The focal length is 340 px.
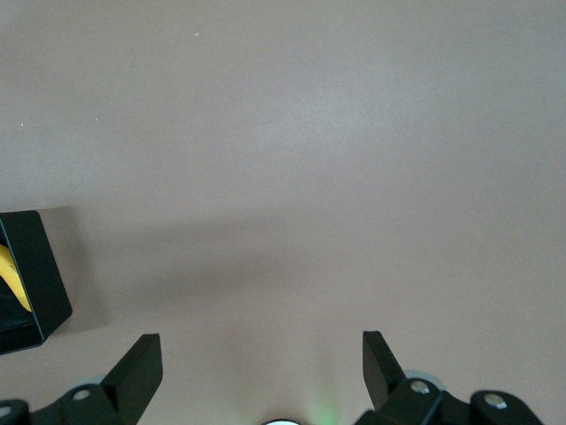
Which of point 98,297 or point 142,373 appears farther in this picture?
point 98,297

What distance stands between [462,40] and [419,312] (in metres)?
0.52

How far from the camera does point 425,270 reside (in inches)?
26.80

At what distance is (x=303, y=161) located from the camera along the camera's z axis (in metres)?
0.64

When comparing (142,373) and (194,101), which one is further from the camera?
(194,101)

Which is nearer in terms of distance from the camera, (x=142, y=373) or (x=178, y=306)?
(x=142, y=373)

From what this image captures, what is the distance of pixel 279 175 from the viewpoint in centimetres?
64.8

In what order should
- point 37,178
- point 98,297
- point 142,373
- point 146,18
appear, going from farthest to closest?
point 98,297 → point 37,178 → point 146,18 → point 142,373

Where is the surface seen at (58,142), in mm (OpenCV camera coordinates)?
(-423, -132, 633)

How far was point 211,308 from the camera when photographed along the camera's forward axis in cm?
69.1

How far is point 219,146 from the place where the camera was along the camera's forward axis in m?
0.64

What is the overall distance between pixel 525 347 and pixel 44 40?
1.11 m

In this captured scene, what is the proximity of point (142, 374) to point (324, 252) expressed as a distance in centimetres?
55.9

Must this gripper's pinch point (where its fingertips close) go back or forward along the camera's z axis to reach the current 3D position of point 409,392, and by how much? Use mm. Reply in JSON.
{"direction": "back", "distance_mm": 62}

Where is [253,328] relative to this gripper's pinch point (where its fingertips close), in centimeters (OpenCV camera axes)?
(-5.4, 17.5, 53.5)

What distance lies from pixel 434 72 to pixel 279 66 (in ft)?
0.93

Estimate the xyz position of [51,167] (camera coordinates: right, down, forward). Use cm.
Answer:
(-44.1, -8.7, 64.0)

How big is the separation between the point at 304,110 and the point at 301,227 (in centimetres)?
21.9

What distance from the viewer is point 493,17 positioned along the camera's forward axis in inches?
23.79

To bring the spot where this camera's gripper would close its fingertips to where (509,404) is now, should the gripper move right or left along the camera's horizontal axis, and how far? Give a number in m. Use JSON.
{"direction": "right", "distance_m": 0.072}

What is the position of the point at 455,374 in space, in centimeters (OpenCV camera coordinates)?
(36.2, 34.2, 71.9)

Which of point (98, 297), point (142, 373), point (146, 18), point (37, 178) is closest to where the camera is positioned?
point (142, 373)

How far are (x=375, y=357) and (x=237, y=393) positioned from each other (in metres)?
0.69

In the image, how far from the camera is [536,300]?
0.69 meters

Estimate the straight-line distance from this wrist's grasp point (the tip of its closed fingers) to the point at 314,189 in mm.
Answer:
505

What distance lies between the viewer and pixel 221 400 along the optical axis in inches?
28.56

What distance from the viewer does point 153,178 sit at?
64.6 centimetres
